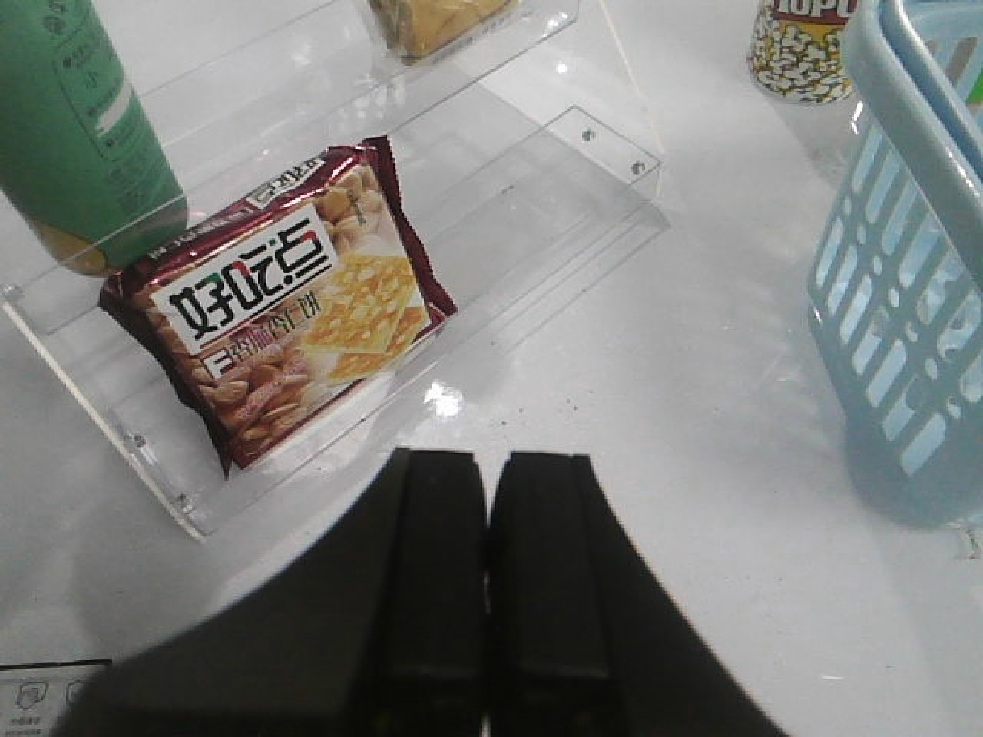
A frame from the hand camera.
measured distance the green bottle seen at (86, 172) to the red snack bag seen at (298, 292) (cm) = 9.8
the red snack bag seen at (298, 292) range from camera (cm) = 35.4
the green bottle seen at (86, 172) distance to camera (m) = 0.302
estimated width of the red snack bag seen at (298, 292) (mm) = 135
